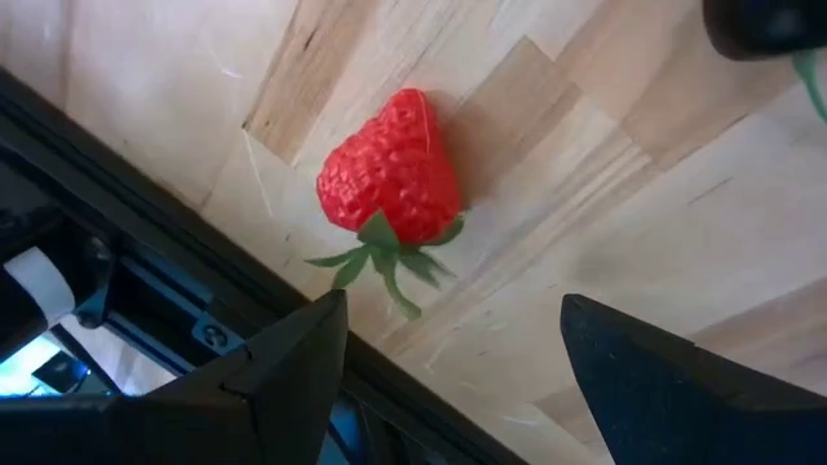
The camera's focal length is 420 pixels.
Q1. In the gripper's own coordinates, how far up or down is the strawberry seen at (392,171) from its approach axis (mm)? Roughly is fine.
A1. 38 millimetres up

Q2. Is the strawberry seen at (392,171) to the gripper's left or to its right?
A2. left

